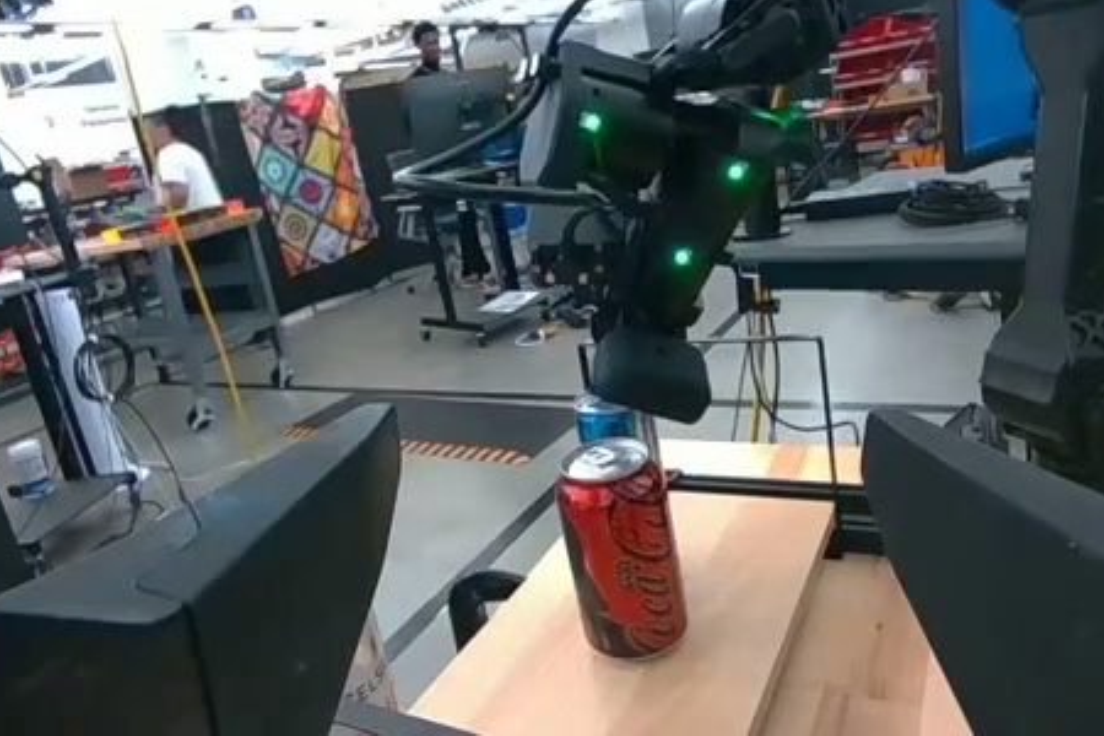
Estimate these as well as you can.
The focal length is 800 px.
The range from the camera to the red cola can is 18 inches.
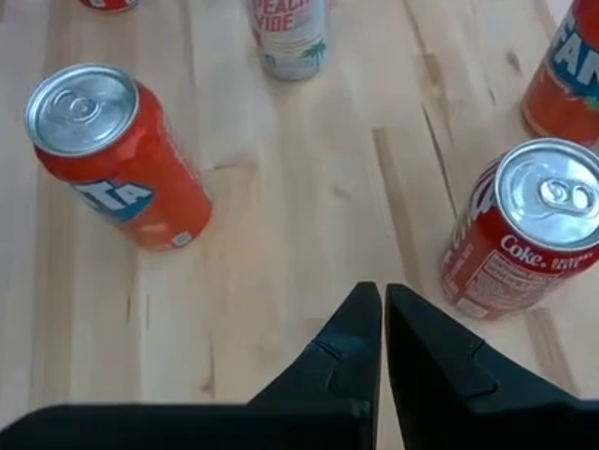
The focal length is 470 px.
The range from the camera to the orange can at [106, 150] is 9 inches.
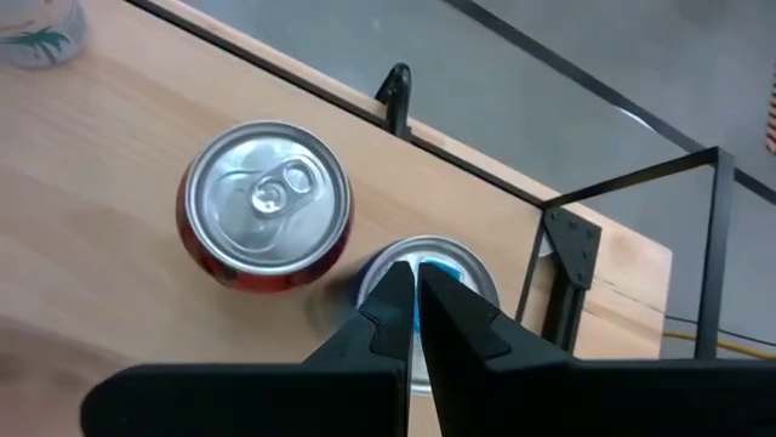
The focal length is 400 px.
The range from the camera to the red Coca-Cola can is 5 inches.
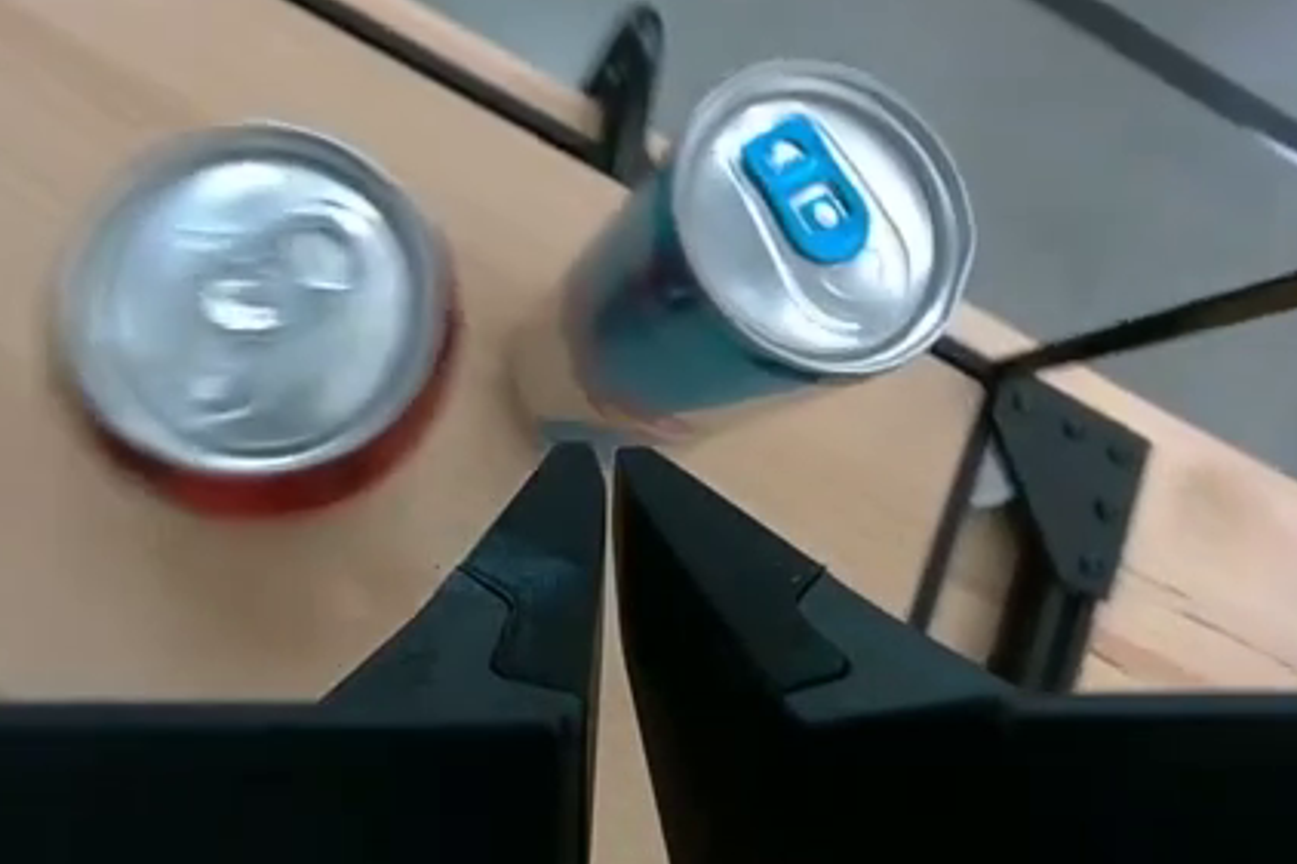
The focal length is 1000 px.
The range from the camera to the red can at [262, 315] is 6 inches.
